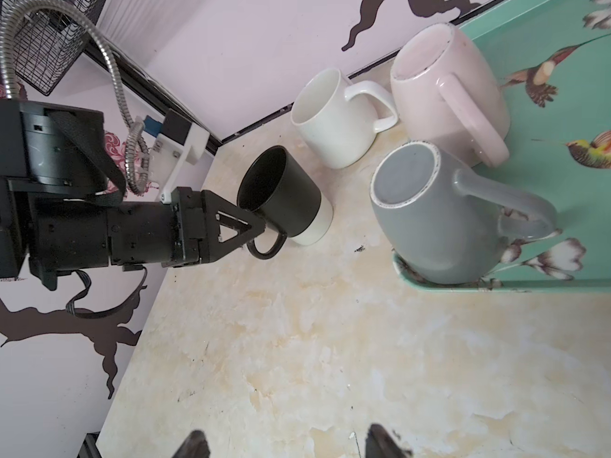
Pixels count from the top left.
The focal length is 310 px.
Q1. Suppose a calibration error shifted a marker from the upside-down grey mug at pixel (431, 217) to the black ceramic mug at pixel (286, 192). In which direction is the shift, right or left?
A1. left

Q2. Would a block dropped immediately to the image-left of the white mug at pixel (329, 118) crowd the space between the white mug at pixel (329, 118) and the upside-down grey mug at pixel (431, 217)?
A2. no

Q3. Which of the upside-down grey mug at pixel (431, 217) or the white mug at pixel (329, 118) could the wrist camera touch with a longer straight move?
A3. the white mug

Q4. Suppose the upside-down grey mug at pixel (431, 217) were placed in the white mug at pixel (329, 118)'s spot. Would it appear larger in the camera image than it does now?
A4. no

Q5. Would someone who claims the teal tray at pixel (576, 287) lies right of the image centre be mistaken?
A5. no

